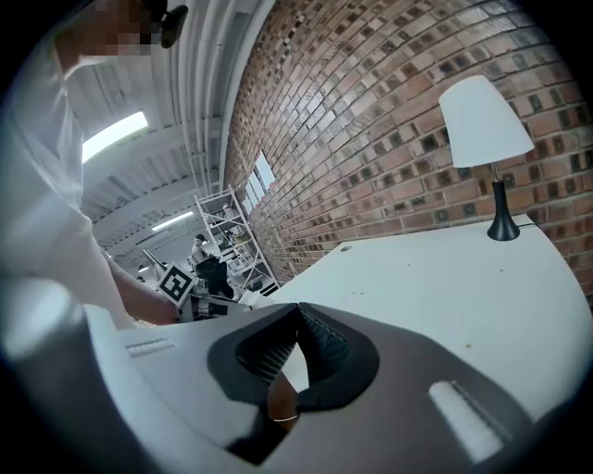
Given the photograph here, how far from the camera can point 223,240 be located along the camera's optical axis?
7.315ft

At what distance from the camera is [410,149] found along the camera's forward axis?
35.0cm

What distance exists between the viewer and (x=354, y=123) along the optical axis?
17.90 inches

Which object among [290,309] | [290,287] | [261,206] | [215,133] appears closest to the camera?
[290,309]

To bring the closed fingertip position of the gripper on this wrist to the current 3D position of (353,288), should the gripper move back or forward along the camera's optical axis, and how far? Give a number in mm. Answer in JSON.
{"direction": "forward", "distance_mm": 249}

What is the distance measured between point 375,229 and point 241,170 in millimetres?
1721

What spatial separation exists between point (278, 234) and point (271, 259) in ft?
2.467

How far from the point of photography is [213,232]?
2.128 metres

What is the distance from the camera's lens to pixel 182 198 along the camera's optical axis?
3207 mm

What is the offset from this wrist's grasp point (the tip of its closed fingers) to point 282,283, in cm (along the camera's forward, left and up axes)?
(217.3, 23.8, -76.5)

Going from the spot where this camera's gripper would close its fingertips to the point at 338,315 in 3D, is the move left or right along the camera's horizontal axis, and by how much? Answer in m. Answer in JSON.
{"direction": "right", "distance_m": 0.034}

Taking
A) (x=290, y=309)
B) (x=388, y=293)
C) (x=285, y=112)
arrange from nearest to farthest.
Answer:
(x=290, y=309) < (x=388, y=293) < (x=285, y=112)

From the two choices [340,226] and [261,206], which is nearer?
[340,226]

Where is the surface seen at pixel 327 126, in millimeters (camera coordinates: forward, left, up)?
(552, -145, 514)

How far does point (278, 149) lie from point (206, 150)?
179.7 cm

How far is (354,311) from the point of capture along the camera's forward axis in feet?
0.898

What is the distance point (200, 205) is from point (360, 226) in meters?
2.419

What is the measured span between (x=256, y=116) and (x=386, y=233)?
4.189 feet

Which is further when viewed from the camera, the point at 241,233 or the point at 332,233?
the point at 241,233

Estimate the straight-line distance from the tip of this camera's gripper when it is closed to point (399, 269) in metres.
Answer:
0.356

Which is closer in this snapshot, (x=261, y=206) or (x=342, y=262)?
(x=342, y=262)

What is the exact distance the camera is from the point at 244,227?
2405 millimetres

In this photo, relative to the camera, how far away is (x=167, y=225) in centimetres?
332.7

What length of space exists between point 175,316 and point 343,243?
765 millimetres

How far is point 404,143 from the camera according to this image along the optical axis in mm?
356

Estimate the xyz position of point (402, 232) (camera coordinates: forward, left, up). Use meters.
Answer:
(0.498, -0.438, 0.011)

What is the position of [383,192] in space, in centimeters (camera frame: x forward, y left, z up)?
(50.1, -35.0, 17.6)
